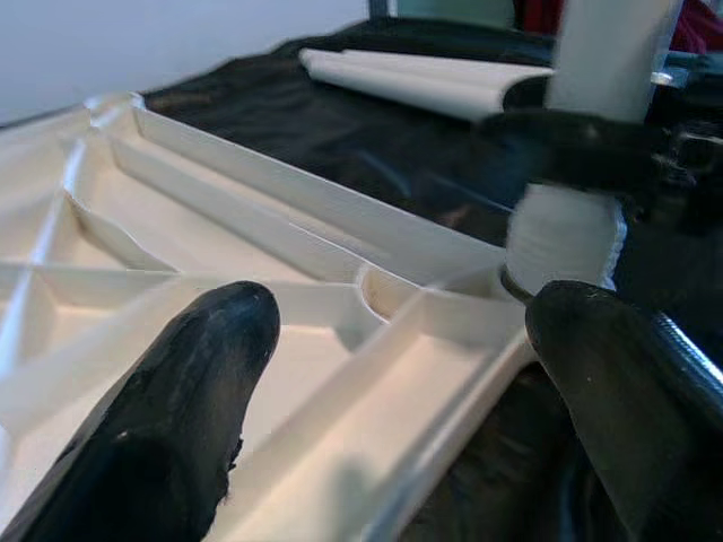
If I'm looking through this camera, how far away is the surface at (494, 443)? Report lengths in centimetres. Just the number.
20.1
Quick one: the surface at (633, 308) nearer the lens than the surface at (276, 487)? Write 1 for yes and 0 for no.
1
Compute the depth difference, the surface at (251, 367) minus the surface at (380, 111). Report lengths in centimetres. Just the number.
-41.6
